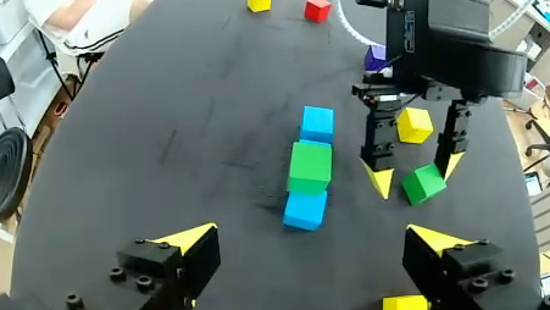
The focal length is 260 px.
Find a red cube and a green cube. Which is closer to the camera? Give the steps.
Red cube: at (316, 12), depth: about 38.5 cm
Green cube: at (311, 159), depth: about 19.4 cm
Compare the depths: 19.4 < 38.5
Answer: green cube
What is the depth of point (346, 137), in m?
0.28
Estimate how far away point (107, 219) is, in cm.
18.2
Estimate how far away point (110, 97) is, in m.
0.25
